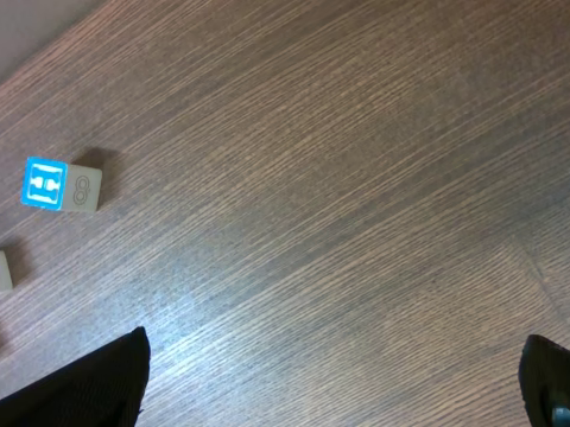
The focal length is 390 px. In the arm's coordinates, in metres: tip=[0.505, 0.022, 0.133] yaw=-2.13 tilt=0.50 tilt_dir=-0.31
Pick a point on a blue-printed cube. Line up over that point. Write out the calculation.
Blue-printed cube: at (62, 185)
Where the gripper would land: (367, 282)
Error right in the picture ≈ -0.189 m
Error up in the picture ≈ 0.059 m
Picture right, in the arm's axes = (cos(yaw), sin(yaw)) = (cos(-2.13), sin(-2.13)) = (-0.531, -0.848)
Picture up, in the arm's axes = (-sin(yaw), cos(yaw)) = (0.848, -0.531)
Move = error right * picture right + error up * picture up = -0.189 * (-0.531, -0.848) + 0.059 * (0.848, -0.531) = (0.150, 0.129) m
New position = tip + move = (0.505, 0.022) + (0.150, 0.129) = (0.655, 0.151) m
Distance to move = sqrt(0.150^2 + 0.129^2) = 0.198 m
Lined up already (within 0.02 m)? 0.198 >= 0.02, so no
